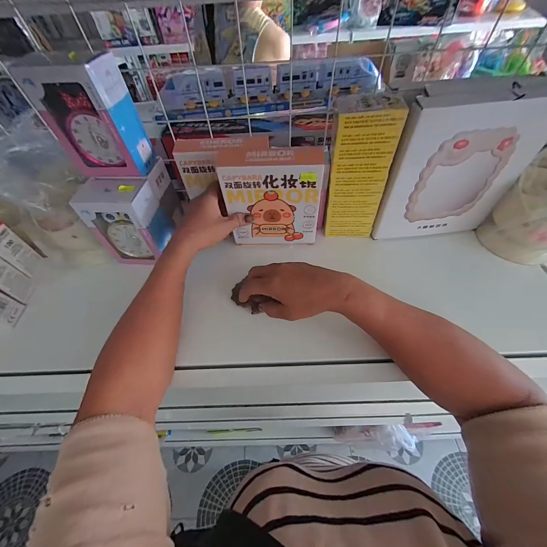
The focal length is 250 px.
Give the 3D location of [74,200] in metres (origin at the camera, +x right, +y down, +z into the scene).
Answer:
(-0.268, -0.099, 0.339)

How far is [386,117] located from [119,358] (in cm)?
41.5

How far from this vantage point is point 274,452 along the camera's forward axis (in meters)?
1.189

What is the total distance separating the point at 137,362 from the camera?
28.1cm

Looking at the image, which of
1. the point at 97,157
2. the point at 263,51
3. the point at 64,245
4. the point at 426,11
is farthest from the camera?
the point at 426,11

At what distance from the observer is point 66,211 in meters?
0.361

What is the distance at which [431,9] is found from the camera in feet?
3.762

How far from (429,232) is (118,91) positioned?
1.624ft

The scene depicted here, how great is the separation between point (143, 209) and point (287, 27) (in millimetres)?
1388

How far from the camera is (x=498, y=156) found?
1.085ft

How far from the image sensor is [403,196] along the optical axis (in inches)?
14.82

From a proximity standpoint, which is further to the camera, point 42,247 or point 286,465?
point 42,247

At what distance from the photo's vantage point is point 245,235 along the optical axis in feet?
1.405

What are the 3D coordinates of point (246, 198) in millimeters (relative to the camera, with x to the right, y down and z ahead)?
(-40, -110, 366)

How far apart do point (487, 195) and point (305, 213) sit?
282 millimetres

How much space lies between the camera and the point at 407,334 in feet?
0.869

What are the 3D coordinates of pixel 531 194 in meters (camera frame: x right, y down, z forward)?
(0.369, -0.113, 0.360)

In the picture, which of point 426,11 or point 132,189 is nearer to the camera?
point 132,189

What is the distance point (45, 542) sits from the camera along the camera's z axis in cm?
17.9

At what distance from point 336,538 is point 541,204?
471 mm

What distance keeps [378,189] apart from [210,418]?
3.733 ft

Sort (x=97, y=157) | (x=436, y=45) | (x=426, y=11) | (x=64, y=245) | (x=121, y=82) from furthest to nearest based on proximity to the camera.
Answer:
(x=436, y=45), (x=426, y=11), (x=64, y=245), (x=97, y=157), (x=121, y=82)
